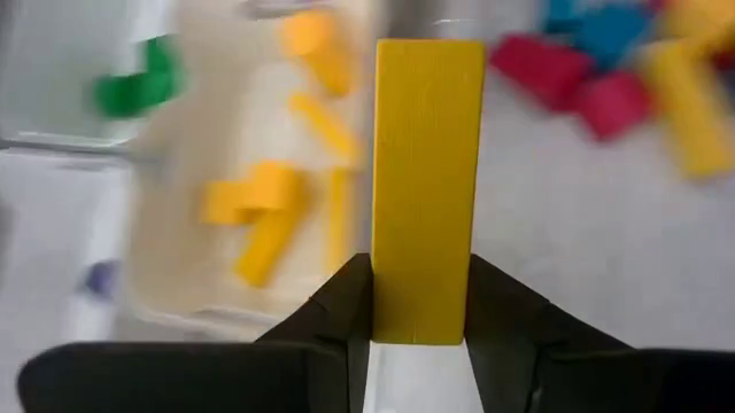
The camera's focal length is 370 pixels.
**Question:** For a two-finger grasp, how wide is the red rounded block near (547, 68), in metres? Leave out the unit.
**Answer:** 0.032

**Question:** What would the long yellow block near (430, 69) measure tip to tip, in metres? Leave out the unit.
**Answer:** 0.073

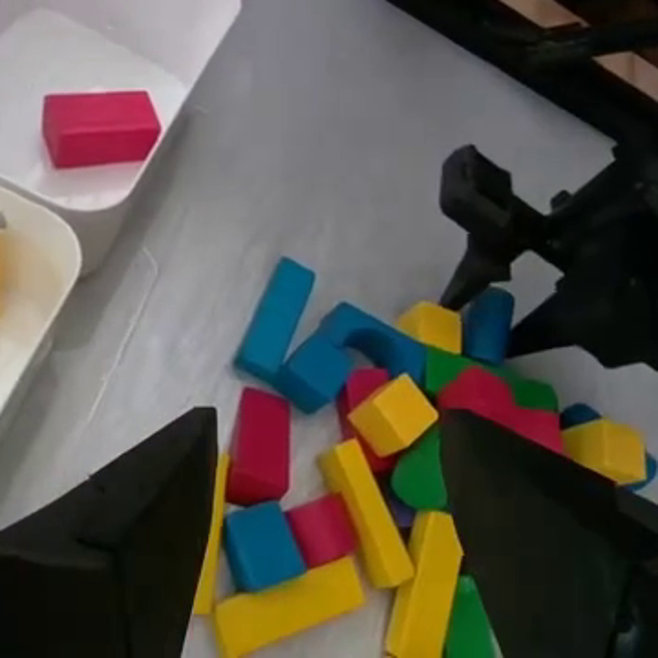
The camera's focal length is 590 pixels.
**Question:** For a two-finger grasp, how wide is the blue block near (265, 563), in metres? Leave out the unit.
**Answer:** 0.032

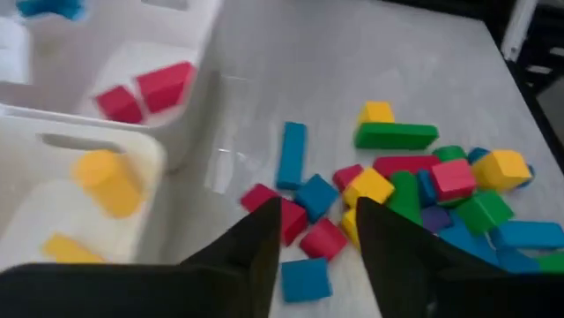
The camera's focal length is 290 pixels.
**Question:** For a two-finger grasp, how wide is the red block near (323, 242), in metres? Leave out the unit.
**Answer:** 0.036

